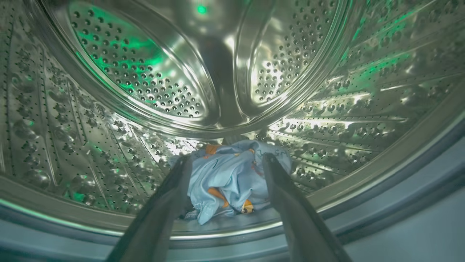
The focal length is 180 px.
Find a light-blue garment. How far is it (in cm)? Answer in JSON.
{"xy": [229, 182], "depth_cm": 19.7}
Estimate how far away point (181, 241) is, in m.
0.161
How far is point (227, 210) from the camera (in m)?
0.187
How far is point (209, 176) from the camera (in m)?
0.201
